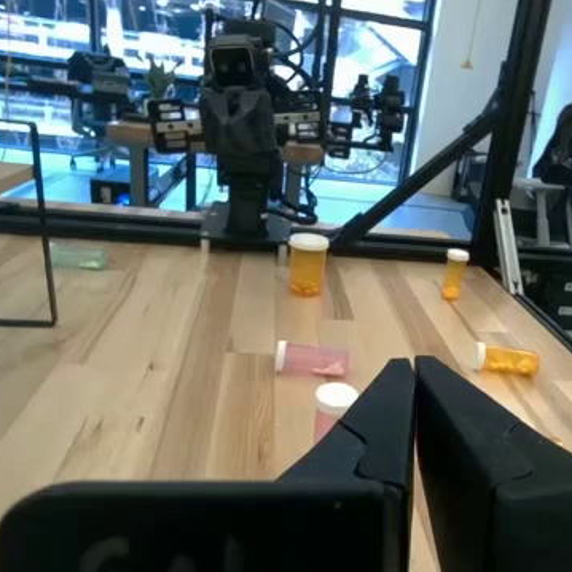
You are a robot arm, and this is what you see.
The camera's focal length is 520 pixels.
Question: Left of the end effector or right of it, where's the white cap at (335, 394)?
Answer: left

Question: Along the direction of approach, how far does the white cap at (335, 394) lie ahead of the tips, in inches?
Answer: ~7.3 inches

